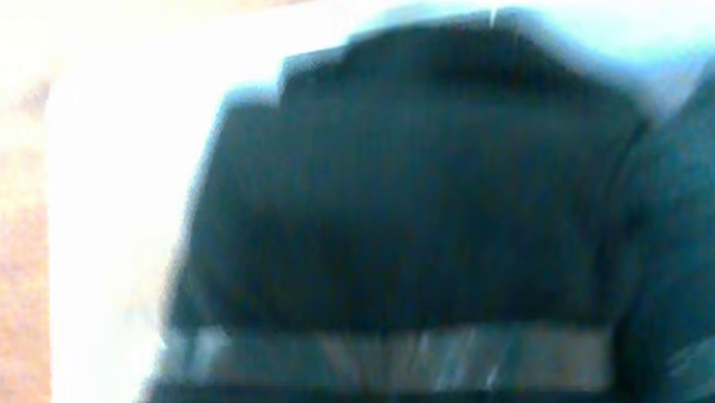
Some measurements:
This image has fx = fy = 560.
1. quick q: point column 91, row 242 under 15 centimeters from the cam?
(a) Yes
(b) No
b
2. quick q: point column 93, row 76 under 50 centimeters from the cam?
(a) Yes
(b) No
a
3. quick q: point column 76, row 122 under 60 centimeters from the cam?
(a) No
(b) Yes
b
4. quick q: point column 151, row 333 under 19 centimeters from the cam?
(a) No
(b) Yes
a
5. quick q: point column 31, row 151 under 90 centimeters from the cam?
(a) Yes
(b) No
a
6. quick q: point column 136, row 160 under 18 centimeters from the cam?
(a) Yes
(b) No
b
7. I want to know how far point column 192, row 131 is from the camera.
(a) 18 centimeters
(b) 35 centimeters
b
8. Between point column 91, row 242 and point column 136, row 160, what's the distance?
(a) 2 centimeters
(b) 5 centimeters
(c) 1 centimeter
b
